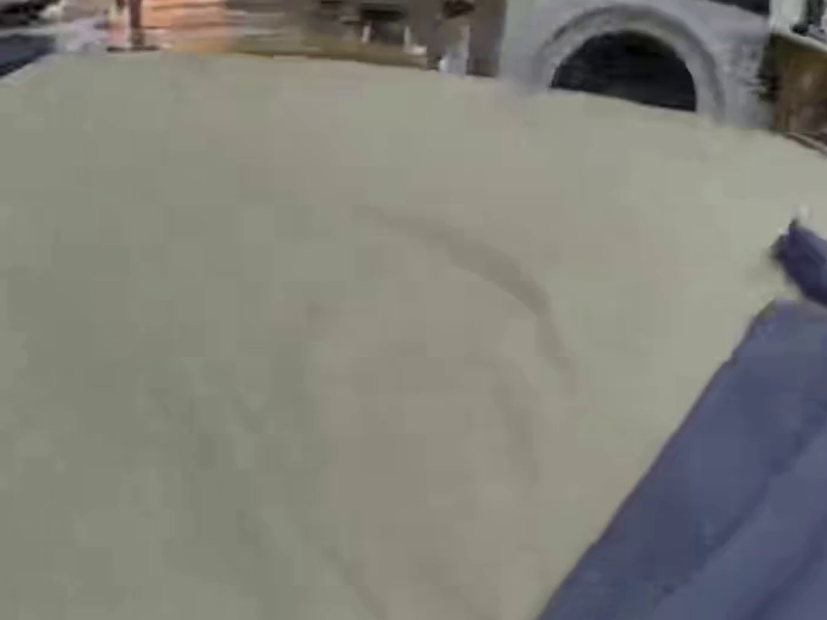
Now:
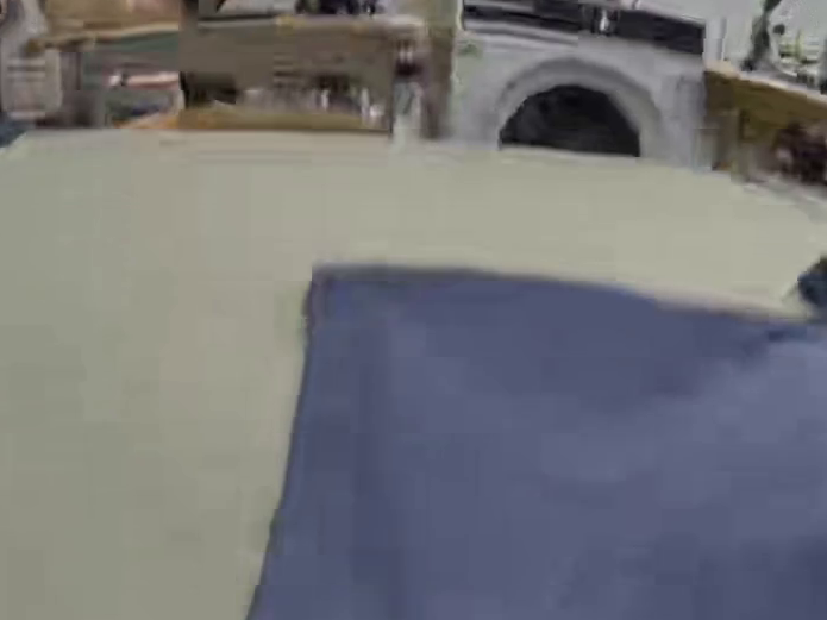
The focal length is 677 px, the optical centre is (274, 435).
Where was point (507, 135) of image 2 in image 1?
[559, 78]
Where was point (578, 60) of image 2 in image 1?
[637, 6]
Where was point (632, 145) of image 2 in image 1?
[687, 99]
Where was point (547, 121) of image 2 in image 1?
[603, 67]
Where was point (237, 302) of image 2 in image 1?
[273, 247]
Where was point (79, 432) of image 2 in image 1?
[88, 394]
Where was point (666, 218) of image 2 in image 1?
[730, 183]
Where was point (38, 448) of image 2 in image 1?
[41, 411]
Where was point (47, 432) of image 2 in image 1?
[52, 393]
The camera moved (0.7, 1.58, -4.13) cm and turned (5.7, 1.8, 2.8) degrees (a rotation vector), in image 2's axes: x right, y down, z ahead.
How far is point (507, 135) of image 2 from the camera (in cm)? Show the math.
Same point in image 1: (559, 78)
Lens distortion: too large to triangulate
Estimated depth ~ 135.7 cm
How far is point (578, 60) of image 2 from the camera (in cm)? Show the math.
Same point in image 1: (637, 6)
Lens distortion: too large to triangulate
Estimated depth ~ 121.0 cm
